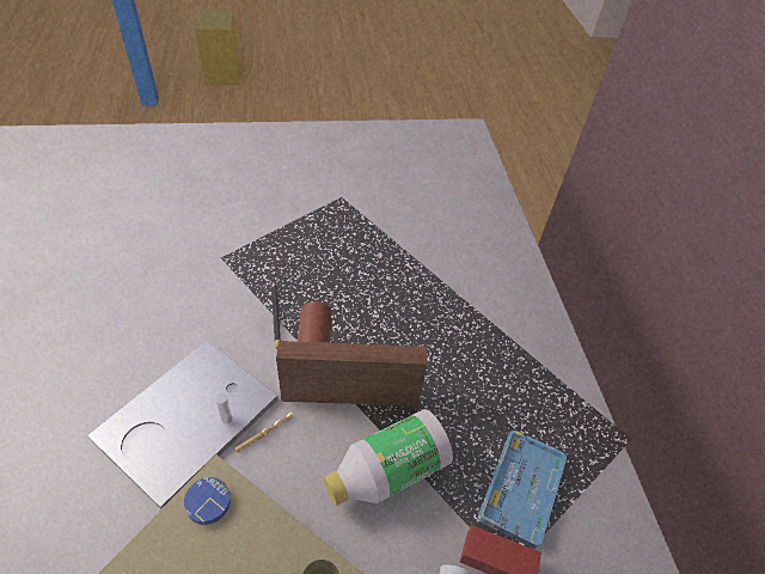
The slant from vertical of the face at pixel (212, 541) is 90 deg.
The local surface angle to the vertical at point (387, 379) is 0 deg.
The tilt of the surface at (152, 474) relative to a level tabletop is 0 deg.
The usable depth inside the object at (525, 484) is 0.3 in.
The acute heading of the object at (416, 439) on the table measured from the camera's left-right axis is 29 deg.
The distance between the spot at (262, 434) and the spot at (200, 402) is 3.2 in.
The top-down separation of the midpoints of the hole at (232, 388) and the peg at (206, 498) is 5.4 in.
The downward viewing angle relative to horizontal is 49 deg.
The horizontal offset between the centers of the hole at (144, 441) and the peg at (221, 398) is 3.4 in.
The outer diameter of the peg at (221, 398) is 0.5 in.
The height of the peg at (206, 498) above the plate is 0.4 in.
